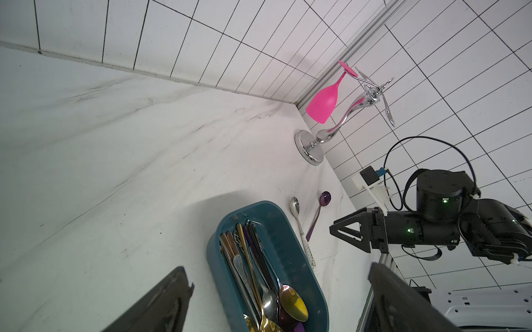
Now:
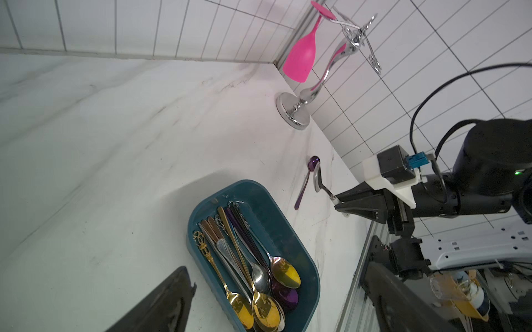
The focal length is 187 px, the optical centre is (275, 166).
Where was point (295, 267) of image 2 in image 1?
[303, 299]
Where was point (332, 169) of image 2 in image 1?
[340, 207]
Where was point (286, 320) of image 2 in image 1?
out of view
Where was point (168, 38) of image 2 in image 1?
[214, 71]
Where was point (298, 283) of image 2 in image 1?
[305, 316]
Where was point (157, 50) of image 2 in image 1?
[203, 79]
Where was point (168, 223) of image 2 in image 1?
[192, 230]
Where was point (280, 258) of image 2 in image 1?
[289, 287]
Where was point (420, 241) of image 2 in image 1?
[429, 291]
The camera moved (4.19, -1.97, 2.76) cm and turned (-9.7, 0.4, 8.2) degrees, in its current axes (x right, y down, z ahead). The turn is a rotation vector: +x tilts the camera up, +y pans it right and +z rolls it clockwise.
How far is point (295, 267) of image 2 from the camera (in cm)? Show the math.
Match in image 1: (303, 299)
Lens distortion: small, but non-square pixels can throw off triangulation
Depth by eye ≈ 36.4 cm
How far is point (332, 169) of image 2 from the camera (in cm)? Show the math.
Match in image 1: (340, 207)
Lens distortion: small
Corrected for the turn = (340, 207) rotated by (9.7, -0.4, -8.2) degrees = (340, 165)
Parallax in x = 340 - 332 = 8 px, too small to triangulate
Depth by eye ≈ 68.7 cm
